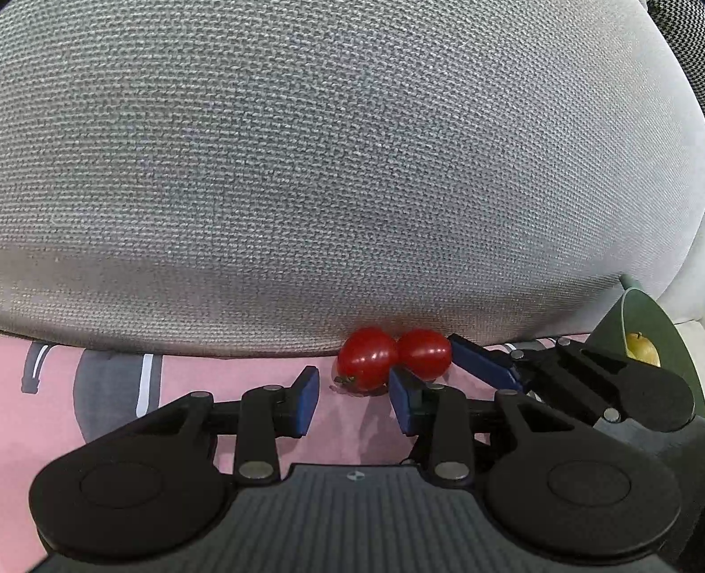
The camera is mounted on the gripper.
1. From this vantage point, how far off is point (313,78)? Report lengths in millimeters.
Close to 80 millimeters.
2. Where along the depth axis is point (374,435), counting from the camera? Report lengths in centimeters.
Estimated at 14.2 centimeters.
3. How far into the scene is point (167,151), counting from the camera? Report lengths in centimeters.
The depth is 8.2 centimeters.
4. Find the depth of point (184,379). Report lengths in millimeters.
Point (184,379) sits about 128 millimeters away.
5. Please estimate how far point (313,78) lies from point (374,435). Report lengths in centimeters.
It's about 14.3 centimeters.
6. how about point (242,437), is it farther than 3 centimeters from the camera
Yes
